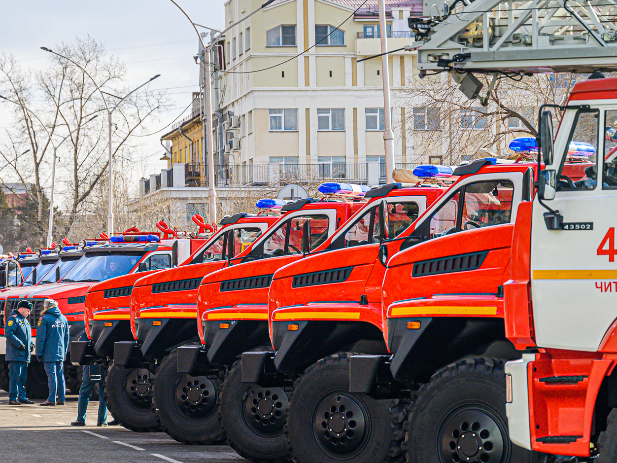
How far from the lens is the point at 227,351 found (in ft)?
46.8

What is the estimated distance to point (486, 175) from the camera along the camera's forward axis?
1081 centimetres

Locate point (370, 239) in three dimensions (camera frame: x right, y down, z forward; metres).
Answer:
(0.65, 0.09, 12.85)

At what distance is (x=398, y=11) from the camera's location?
65540mm

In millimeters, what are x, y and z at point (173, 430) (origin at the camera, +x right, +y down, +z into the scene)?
(-1691, 2488, 15362)

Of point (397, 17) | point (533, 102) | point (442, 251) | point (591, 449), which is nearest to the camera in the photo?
point (591, 449)

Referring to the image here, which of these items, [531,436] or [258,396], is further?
[258,396]

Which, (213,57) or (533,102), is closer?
(533,102)

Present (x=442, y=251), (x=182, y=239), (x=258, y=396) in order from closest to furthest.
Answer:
(x=442, y=251) → (x=258, y=396) → (x=182, y=239)

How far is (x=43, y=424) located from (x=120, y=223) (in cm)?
3712

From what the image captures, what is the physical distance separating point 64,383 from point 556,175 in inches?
604

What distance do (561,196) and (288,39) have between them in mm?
59257

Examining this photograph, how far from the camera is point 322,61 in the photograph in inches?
2624

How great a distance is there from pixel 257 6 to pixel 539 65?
58.7 m

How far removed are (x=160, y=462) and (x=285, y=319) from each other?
241cm

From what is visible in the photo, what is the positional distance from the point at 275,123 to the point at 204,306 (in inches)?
2052

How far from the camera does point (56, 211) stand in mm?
65959

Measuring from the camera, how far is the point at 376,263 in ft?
38.6

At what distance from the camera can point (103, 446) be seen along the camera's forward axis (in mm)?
15113

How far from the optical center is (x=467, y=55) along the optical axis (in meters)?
8.99

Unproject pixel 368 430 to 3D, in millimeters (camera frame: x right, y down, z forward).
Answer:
(550, 1827, 11276)

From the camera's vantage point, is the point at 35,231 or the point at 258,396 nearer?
the point at 258,396

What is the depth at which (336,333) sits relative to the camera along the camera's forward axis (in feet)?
40.3
